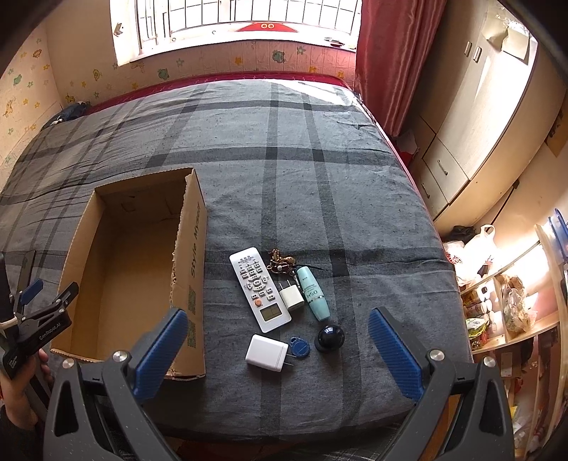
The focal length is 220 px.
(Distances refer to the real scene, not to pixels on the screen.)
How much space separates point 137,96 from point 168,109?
1.708ft

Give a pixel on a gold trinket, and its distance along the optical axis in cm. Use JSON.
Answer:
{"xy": [282, 262], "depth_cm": 35.5}

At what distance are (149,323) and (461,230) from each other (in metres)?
1.551

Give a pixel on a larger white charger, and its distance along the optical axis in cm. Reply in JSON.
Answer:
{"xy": [267, 353], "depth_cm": 26.4}

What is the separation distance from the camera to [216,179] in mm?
453

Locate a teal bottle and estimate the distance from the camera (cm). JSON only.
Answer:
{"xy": [313, 293], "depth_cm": 31.4}

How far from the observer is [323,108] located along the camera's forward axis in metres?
0.652

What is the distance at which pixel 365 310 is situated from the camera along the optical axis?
1.037 ft

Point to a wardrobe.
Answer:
(472, 117)

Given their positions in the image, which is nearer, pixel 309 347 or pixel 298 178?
pixel 309 347

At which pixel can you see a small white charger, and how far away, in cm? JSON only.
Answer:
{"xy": [292, 299], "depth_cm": 31.0}

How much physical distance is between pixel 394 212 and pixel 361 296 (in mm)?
212

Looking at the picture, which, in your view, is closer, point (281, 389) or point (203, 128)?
point (281, 389)

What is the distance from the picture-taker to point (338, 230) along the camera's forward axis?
39.5 centimetres

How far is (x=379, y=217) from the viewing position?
0.413 meters

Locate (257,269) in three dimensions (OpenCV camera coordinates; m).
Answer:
(-0.035, 0.035, 0.333)

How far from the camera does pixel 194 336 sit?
242mm

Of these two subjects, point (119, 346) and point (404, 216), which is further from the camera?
point (404, 216)

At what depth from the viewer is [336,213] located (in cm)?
41.5

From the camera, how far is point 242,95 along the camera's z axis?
664mm

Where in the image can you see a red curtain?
(387, 60)

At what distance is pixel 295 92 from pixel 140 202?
0.702m

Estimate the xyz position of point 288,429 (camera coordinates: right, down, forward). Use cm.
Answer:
(1.2, 25.5, 22.5)
